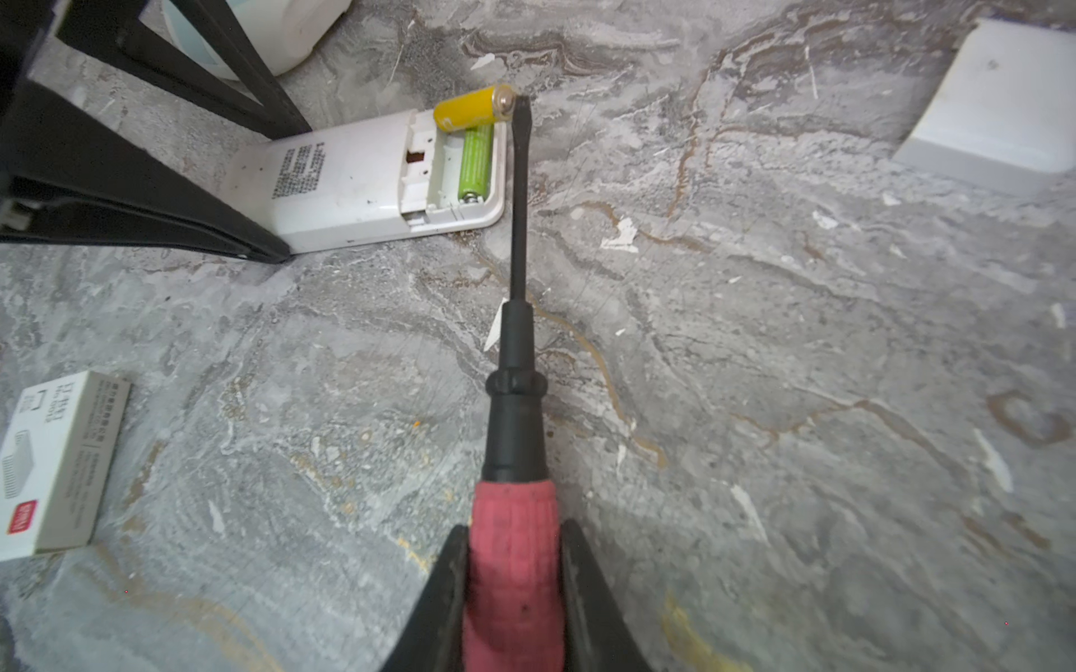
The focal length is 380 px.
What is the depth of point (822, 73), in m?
0.138
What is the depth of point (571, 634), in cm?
6.9
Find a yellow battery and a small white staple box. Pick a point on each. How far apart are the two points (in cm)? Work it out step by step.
Yellow battery: at (479, 108), depth ≈ 13.1 cm
Small white staple box: at (65, 421), depth ≈ 13.2 cm
Difference across the image ≈ 17.9 cm
Depth difference = 13.2 - 13.1 = 0.1 cm
Distance = sqrt(difference across the image^2 + depth difference^2) = sqrt(17.9^2 + 0.1^2) = 17.9 cm
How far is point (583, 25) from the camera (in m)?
0.177
